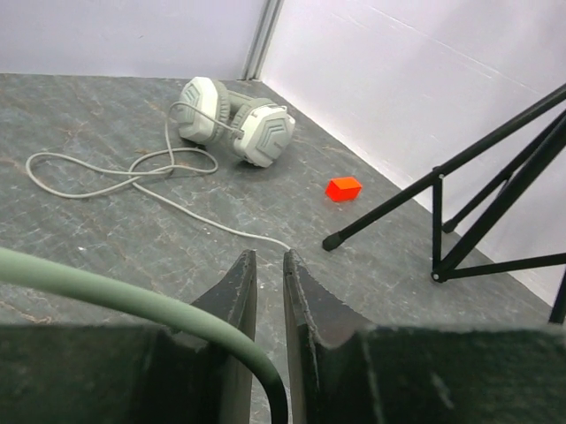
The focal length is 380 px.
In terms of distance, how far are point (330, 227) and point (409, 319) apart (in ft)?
0.515

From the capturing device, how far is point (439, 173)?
412mm

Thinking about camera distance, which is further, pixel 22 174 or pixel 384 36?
pixel 384 36

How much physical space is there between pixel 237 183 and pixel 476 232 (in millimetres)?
310

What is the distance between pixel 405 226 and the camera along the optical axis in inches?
23.87

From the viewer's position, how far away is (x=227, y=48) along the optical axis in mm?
865

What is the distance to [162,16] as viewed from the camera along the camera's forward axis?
72.4cm

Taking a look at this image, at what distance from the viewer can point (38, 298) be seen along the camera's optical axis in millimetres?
303

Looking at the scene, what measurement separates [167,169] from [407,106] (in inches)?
17.69

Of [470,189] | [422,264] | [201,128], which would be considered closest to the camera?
[201,128]

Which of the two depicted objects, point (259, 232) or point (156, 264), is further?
point (259, 232)

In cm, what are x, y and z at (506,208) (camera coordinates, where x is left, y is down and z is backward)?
(-25.0, -0.3, -43.2)

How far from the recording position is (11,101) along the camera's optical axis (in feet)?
1.626

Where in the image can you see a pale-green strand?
(78,283)

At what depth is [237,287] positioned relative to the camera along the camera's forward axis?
103mm

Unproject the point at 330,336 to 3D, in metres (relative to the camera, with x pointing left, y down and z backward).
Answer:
(-0.009, 0.022, -0.069)

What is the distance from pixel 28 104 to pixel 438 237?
1.857 feet

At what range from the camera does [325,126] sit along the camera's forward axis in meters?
0.835
